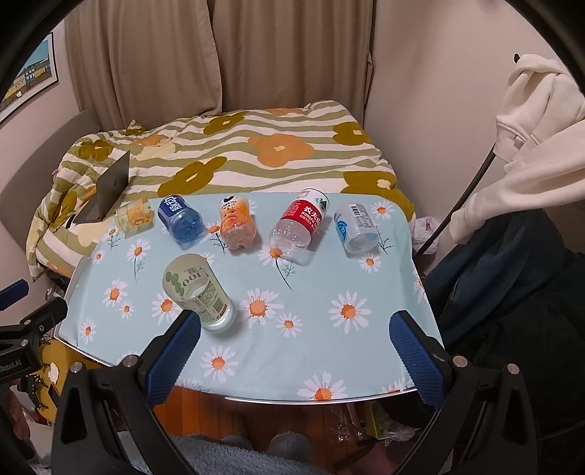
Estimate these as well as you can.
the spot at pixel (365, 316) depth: 31.6cm
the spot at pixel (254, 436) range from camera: 70.8cm
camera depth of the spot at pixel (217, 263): 37.2cm
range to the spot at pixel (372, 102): 115.1cm
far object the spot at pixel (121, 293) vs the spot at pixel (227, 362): the spot at pixel (121, 293)
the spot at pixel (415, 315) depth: 27.9cm
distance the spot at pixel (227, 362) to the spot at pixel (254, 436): 78.9cm
